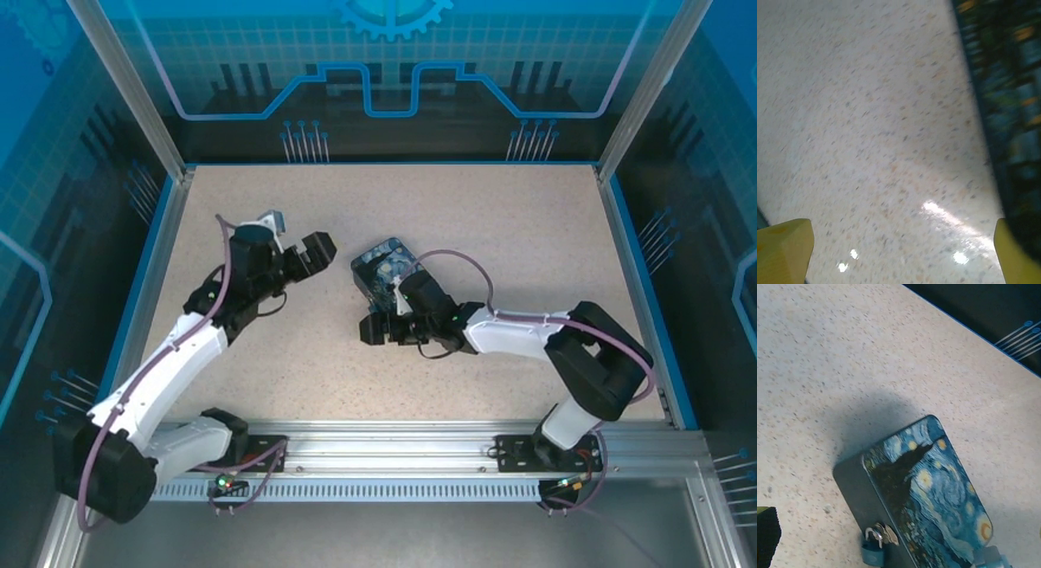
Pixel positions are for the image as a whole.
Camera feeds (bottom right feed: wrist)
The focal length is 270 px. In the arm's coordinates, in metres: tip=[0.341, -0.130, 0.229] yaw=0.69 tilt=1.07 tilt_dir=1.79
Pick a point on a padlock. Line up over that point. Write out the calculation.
Padlock: pixel (871, 553)
Where the gripper would land: (763, 534)
Gap right in the image ≈ 0.106 m
Gap up in the image ≈ -0.016 m
Image right, in the arm's axes = (cos(yaw), sin(yaw)) = (cos(0.69), sin(0.69)) = (0.771, 0.637)
Image up, in the arm's axes = (-sin(yaw), cos(yaw)) = (-0.637, 0.771)
Move = gap right * image right + gap up * image up = 0.106 * (0.771, 0.637) + (-0.016) * (-0.637, 0.771) = (0.092, 0.055) m
New position = tip + move = (0.341, -0.130) + (0.092, 0.055) = (0.433, -0.075) m
Length of the move = sqrt(0.092^2 + 0.055^2) = 0.107 m
Lined up already (within 0.02 m)? 0.107 >= 0.02, so no
